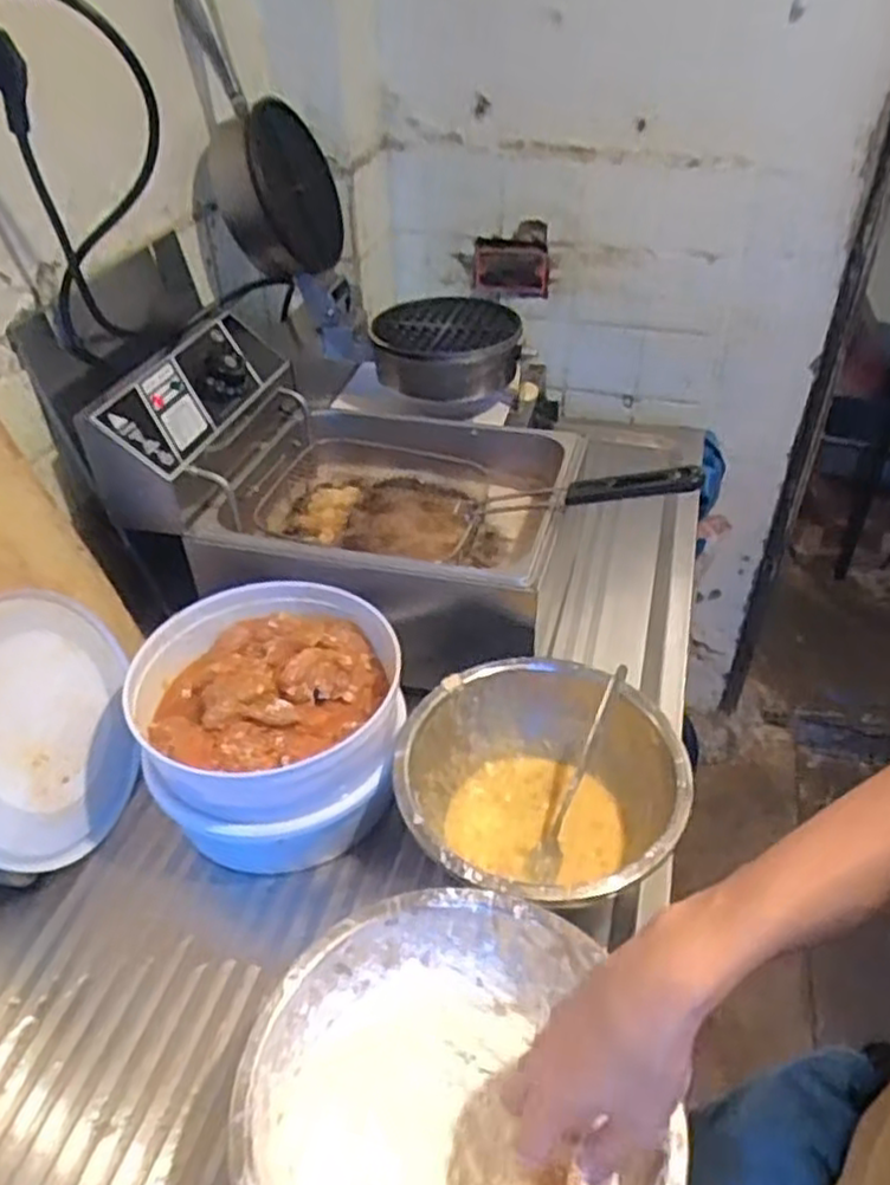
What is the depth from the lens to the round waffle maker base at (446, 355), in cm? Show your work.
Edge pixels: (371, 344), (521, 344)
Physical size across the view ≈ 18.1 cm
Size in pixels = 521 - 371 = 150 px
Focal length ≈ 820 px
Distance from the camera = focal length × physical size / size in pixels = 820 × 18.1 / 150 = 98.9 cm
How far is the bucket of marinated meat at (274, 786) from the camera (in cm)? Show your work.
Edge pixels: (122, 704), (404, 704)
Physical size across the view ≈ 23.2 cm
Size in pixels = 404 - 122 = 282 px
Distance from the camera = focal length × physical size / size in pixels = 820 × 23.2 / 282 = 67.5 cm
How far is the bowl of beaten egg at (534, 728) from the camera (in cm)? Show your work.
Edge pixels: (392, 782), (693, 782)
Physical size across the view ≈ 23.2 cm
Size in pixels = 693 - 392 = 301 px
Distance from the camera = focal length × physical size / size in pixels = 820 × 23.2 / 301 = 63.2 cm
